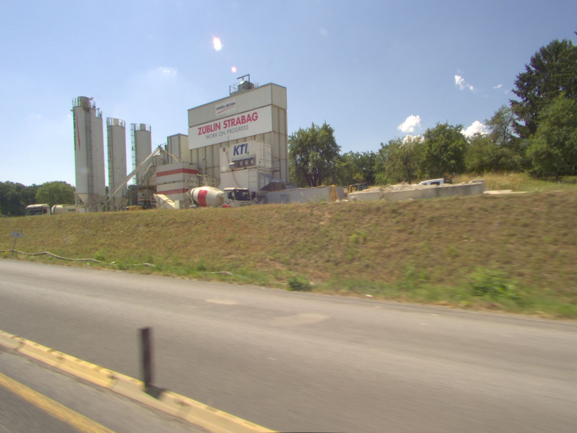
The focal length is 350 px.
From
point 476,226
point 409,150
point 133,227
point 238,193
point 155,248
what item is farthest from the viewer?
point 409,150

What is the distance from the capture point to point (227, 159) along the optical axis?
42.7m

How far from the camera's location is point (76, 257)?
19.1 m

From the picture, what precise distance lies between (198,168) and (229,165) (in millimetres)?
11342

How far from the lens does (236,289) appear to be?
345 inches

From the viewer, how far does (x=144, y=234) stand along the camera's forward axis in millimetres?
19827

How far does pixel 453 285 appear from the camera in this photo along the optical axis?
932cm

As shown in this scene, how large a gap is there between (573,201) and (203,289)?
11165mm

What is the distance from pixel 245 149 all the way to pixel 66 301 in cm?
3472

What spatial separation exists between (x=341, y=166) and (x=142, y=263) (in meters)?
36.9

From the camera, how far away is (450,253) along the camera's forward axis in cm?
1056

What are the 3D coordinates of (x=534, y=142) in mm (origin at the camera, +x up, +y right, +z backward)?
(9446, 32902, -46172)

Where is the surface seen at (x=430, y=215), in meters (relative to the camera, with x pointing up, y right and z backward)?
(0.02, 5.10, -12.51)

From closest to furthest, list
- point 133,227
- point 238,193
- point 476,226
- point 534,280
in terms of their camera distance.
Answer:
point 534,280 < point 476,226 < point 133,227 < point 238,193

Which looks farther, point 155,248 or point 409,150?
point 409,150

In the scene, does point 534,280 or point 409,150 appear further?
point 409,150

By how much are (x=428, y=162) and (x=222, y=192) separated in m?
29.7

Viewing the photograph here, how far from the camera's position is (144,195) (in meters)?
57.8

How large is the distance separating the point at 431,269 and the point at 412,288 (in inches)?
62.6

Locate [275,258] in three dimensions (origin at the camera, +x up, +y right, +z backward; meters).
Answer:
(-1.55, -0.49, -13.43)

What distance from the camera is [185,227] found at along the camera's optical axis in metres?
18.5

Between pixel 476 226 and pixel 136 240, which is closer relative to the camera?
pixel 476 226

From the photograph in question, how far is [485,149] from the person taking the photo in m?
49.1
